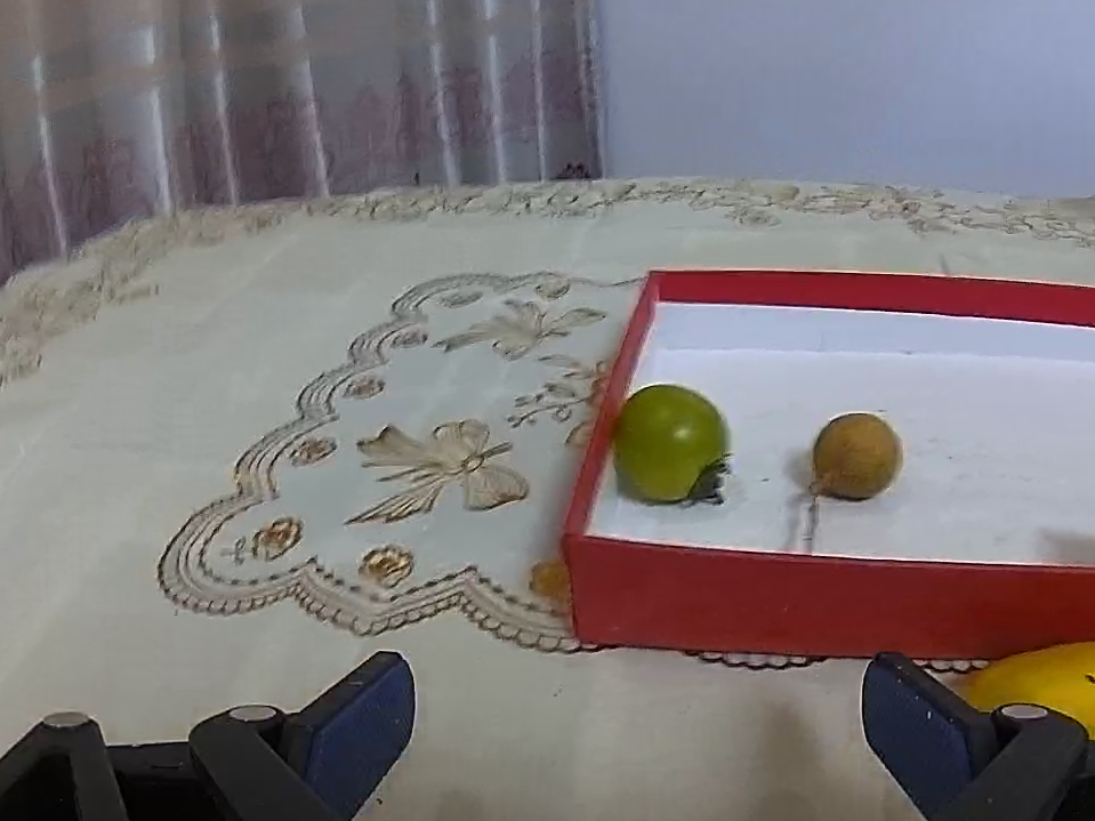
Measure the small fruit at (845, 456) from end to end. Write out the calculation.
Actual size ≈ 2.7 cm
Endpoints: (812, 456), (901, 456)
Apparent size = 901 - 812 = 89 px
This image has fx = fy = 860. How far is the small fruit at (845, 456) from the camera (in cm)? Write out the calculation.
Distance = focal length · actual size / apparent size = 860 · 2.7 / 89 = 26.1 cm
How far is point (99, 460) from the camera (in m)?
0.301
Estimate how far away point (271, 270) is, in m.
0.497
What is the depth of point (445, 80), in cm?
113.5
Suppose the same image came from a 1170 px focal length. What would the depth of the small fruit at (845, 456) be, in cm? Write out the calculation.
Distance = focal length · actual size / apparent size = 1170 · 2.7 / 89 = 35.5 cm
